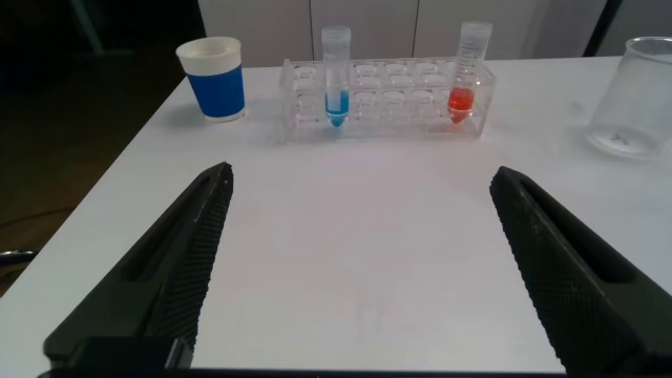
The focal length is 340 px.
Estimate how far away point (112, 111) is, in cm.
213.7
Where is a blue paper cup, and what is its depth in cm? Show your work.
Pixel: (221, 93)
Endpoints: (208, 38), (213, 120)
Apparent size = √((213 - 208)² + (120 - 38)²) = 82 px
Actual size ≈ 10.7 cm
Distance from the camera = focal length · actual size / apparent size = 340 · 10.7 / 82 = 44.4 cm
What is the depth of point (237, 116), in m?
0.464
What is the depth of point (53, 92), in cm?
236.1
